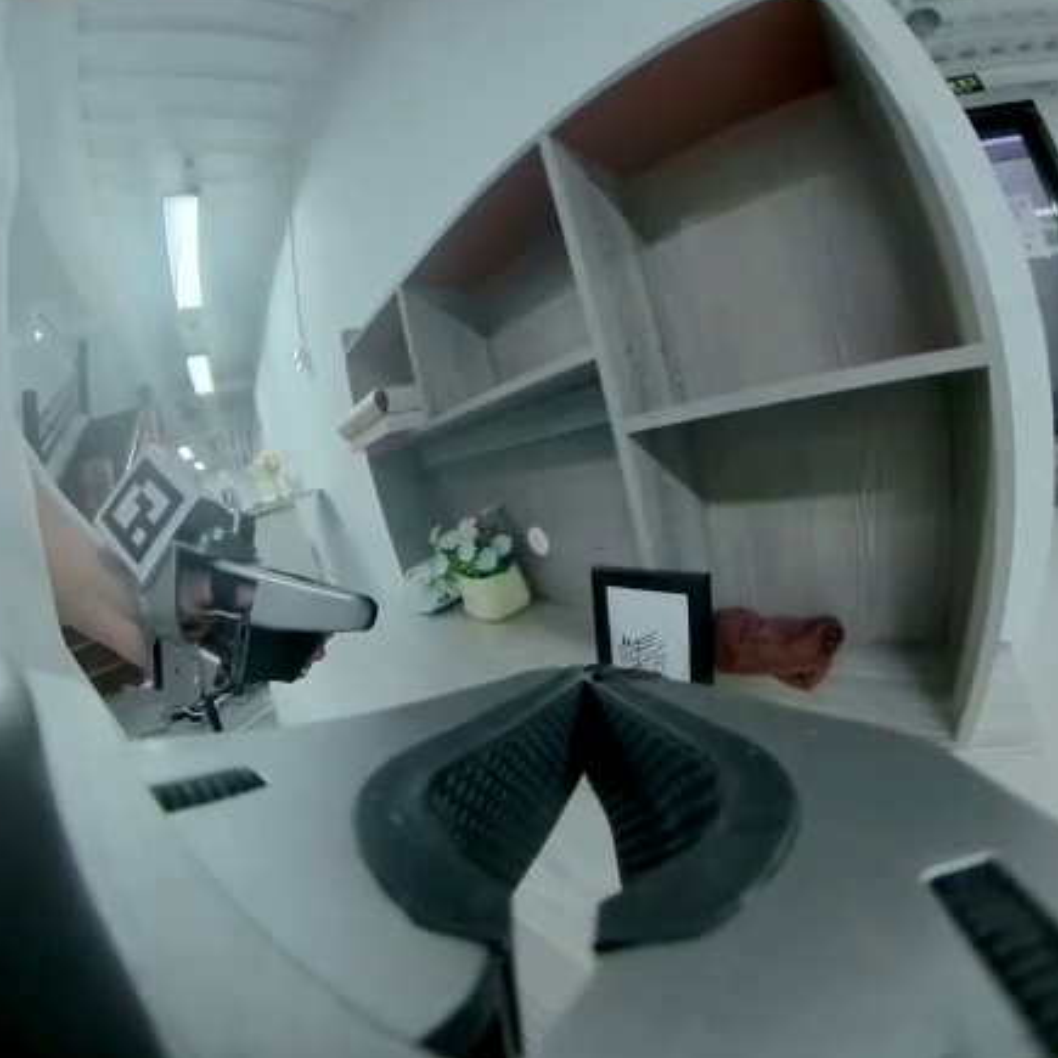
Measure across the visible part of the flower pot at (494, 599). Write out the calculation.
Physical size ~ 11.6 cm
Edges: (465, 602), (529, 587)
Size in the image = sqrt((529 - 465)**2 + (602 - 587)**2) = 66 px
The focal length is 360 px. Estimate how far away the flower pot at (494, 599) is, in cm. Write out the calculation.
Depth = focal length * physical size / size in the image = 360 * 11.6 / 66 = 63.3 cm
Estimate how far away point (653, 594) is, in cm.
29.6
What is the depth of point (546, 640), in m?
0.505
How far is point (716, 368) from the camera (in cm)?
35.5
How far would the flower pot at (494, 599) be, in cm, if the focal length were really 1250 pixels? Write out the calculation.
Depth = focal length * physical size / size in the image = 1250 * 11.6 / 66 = 219.7 cm
